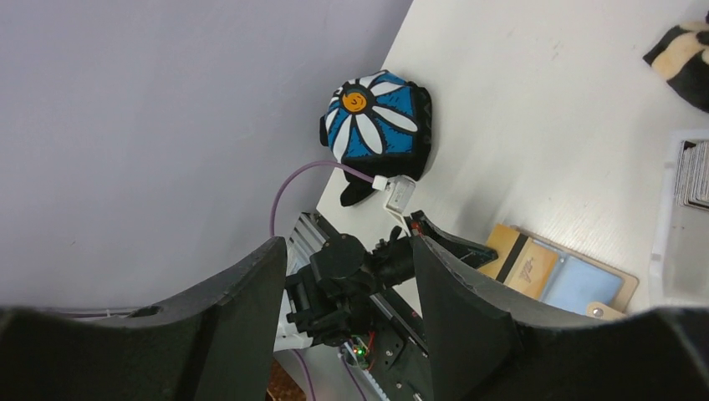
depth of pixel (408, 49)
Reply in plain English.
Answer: The depth of pixel (408, 49) is 71.5 centimeters.
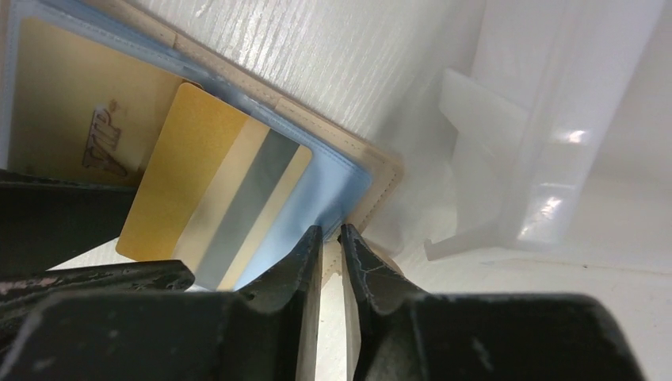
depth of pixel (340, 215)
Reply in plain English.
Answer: The depth of pixel (340, 215) is 14.9 centimeters.
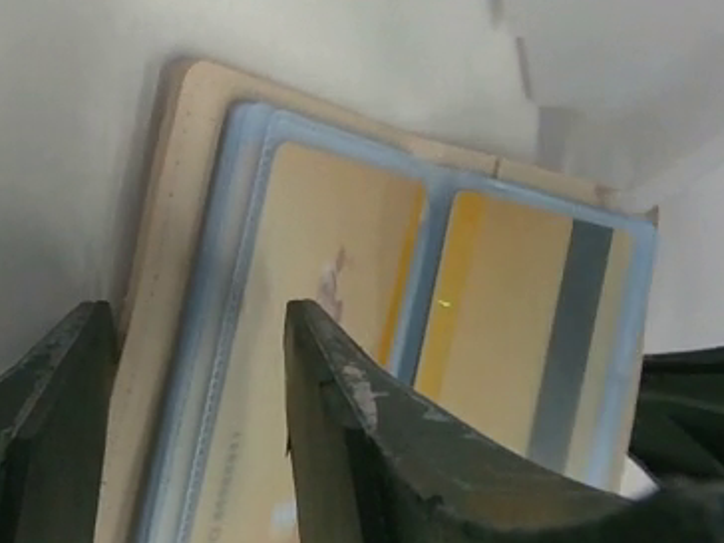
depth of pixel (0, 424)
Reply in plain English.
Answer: The depth of pixel (0, 424) is 8.6 centimeters.
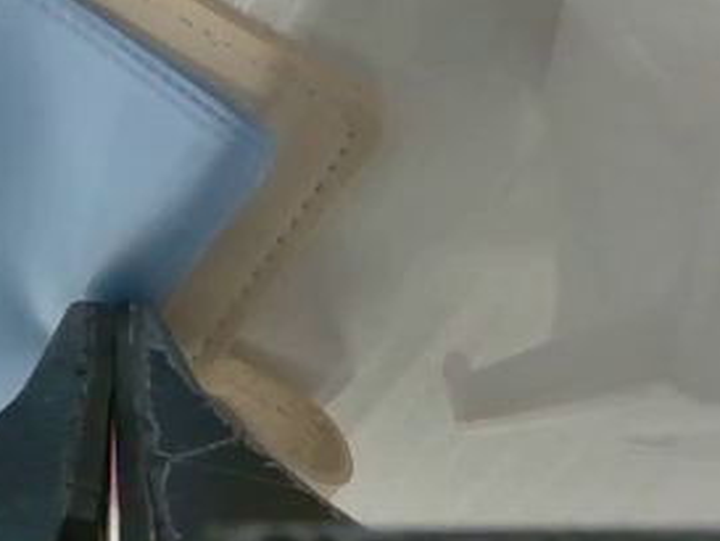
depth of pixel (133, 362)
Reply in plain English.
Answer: The depth of pixel (133, 362) is 11.6 centimeters.
